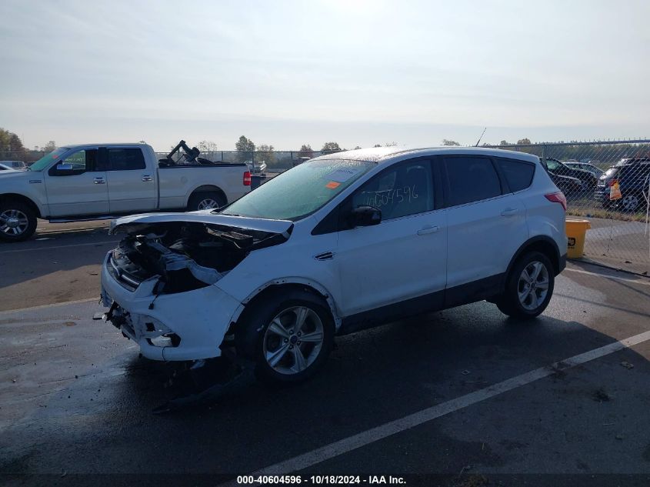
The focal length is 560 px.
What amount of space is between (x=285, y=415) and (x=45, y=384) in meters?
2.08

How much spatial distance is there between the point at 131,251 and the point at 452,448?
3130mm

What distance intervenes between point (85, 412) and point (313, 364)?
173cm

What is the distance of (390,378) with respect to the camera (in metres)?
4.69

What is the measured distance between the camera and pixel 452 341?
556 cm

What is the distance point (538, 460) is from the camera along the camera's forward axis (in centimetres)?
345

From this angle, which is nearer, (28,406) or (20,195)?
(28,406)

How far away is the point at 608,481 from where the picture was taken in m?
3.24

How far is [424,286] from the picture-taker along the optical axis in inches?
201

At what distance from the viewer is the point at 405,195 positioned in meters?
5.11

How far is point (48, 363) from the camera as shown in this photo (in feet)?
16.5

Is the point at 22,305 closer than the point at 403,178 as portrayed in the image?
No

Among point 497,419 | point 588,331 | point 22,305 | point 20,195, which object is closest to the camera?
point 497,419

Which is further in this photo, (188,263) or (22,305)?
(22,305)

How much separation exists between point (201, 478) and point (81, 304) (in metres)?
4.30

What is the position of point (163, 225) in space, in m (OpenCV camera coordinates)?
(-1.34, -0.15, 4.67)

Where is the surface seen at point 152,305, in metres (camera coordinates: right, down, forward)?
(-1.24, 0.44, 4.04)

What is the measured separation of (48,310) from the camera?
6629mm

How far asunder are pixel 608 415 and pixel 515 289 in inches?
77.4

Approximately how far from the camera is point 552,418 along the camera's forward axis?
397 centimetres

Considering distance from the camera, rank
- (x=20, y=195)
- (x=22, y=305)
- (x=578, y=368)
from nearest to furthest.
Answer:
(x=578, y=368)
(x=22, y=305)
(x=20, y=195)

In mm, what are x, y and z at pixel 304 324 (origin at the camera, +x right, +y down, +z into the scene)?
(-166, 646, 4488)

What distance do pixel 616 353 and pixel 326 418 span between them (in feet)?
9.68
